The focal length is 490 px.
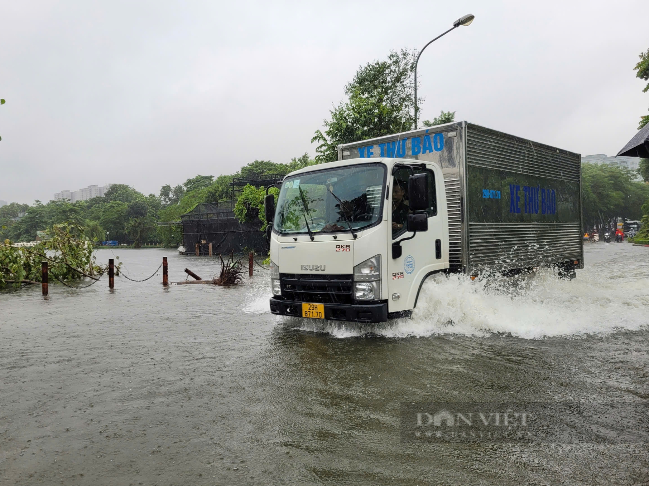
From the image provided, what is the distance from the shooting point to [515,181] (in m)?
8.69

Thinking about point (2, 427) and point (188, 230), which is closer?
point (2, 427)

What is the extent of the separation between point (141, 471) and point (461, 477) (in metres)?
1.93

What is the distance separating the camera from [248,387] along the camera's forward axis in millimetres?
4682

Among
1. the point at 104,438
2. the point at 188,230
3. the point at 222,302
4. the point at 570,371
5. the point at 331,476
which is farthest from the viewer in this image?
the point at 188,230

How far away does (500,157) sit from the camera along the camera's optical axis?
827cm

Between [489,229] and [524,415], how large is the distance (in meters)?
4.48

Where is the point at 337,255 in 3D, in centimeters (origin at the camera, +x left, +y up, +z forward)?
(-17, -16, 633)

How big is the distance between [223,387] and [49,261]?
14.2 m

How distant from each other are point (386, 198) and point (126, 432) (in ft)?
13.2

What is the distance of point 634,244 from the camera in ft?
143

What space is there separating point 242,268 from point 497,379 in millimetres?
17553

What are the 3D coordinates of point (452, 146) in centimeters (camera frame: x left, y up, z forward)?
(-193, 146, 748)

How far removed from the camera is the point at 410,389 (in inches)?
178

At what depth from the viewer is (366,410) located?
403 centimetres

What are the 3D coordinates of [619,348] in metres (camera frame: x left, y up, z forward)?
(-3.59, -1.28, 6.09)

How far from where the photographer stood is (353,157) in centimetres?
902

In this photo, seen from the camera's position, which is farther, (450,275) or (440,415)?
(450,275)

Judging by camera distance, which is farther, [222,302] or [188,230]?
[188,230]

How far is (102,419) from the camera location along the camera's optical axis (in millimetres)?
3918

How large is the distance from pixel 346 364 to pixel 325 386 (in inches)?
31.4

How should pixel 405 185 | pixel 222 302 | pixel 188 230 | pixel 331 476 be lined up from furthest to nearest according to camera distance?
pixel 188 230 → pixel 222 302 → pixel 405 185 → pixel 331 476

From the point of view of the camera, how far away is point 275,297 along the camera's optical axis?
7.15m
